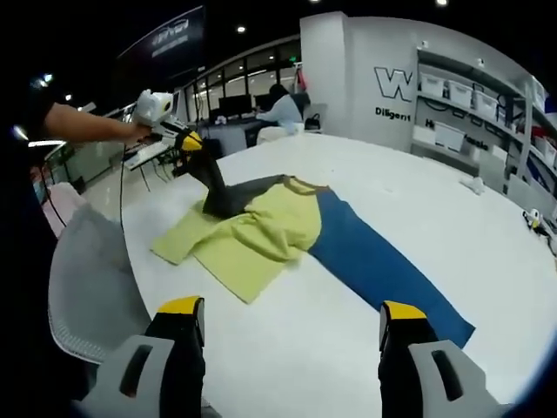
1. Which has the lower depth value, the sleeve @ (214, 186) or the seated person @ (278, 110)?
sleeve
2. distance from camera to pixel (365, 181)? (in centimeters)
52.0
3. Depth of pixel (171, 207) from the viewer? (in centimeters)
45.3
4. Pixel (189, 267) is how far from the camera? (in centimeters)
28.2
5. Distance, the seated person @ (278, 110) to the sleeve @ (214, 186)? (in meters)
2.025
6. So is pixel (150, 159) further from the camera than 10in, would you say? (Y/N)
Y
